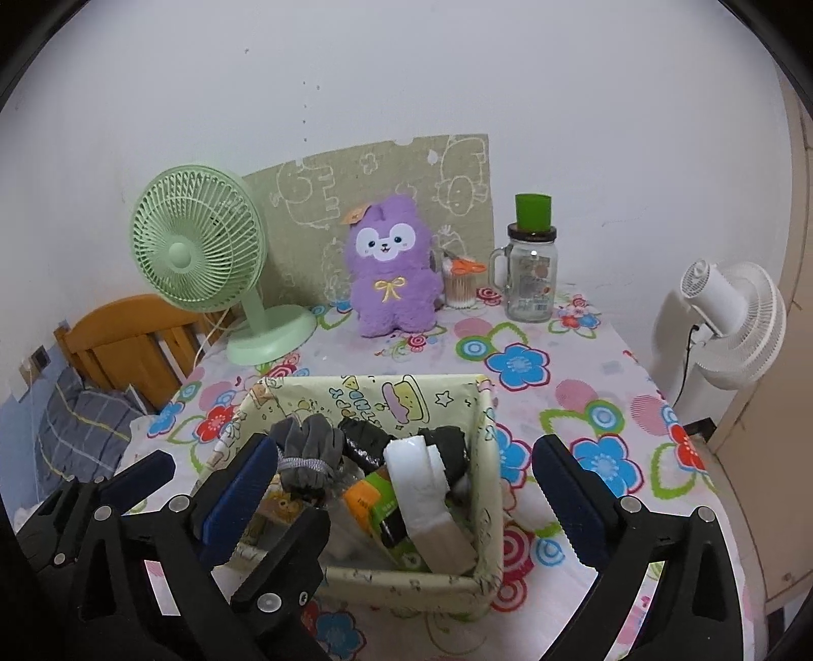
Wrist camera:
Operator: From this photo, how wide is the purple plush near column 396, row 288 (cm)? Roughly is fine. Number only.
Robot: 12
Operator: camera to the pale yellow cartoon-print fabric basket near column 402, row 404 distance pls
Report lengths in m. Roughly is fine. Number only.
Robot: 0.24
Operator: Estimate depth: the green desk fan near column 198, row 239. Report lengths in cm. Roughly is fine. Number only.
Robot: 30
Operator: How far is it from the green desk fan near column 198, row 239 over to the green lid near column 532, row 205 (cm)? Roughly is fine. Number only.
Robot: 42
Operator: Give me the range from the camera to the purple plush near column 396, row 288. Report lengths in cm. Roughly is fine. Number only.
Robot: 44
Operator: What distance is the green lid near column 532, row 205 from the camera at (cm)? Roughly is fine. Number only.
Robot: 36
